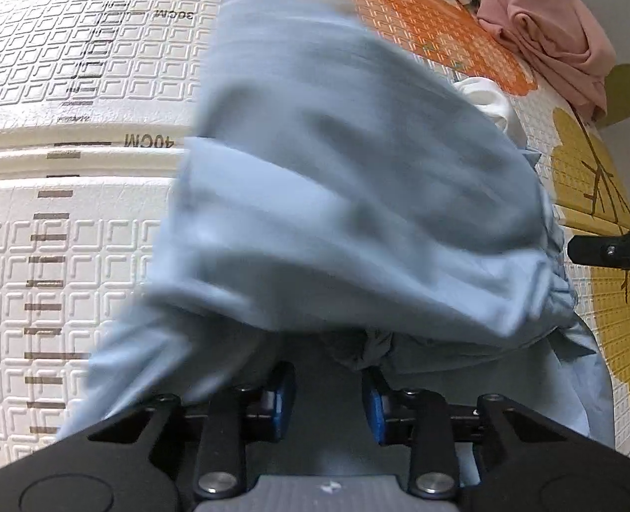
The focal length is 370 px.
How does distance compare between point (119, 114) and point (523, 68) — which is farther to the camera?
point (523, 68)

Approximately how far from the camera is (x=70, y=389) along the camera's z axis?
119 mm

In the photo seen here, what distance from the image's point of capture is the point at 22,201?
0.132m

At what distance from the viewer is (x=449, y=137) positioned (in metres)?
0.123

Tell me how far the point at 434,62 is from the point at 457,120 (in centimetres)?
21.5

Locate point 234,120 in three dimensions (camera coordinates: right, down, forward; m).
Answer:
(-0.023, -0.039, 0.100)

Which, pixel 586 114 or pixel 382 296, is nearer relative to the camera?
pixel 382 296

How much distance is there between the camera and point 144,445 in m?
0.062

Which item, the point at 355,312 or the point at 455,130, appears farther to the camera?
the point at 455,130

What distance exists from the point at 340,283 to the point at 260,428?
0.141 feet

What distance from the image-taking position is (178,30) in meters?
0.194

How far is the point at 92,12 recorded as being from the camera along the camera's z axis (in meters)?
0.175

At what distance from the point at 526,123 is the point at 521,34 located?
165 mm

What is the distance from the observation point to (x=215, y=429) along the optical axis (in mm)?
72

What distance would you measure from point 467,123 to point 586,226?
0.310m

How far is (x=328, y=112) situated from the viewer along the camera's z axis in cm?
10.4

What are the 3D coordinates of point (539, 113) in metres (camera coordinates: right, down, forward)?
(0.261, -0.172, 0.355)

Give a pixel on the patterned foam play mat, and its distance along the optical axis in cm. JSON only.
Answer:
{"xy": [54, 81], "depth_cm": 15.3}
